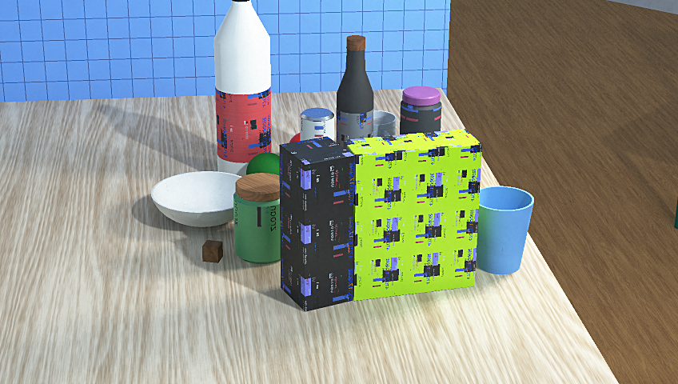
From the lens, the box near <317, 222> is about 1.68 m away.
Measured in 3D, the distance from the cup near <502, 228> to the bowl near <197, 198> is 0.51 m.
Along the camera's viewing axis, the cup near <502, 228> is 1.79 m out.
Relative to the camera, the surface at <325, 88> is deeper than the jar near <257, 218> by 0.72 m.
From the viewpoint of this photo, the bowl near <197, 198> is 2.04 m away.
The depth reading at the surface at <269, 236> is 1.83 m.
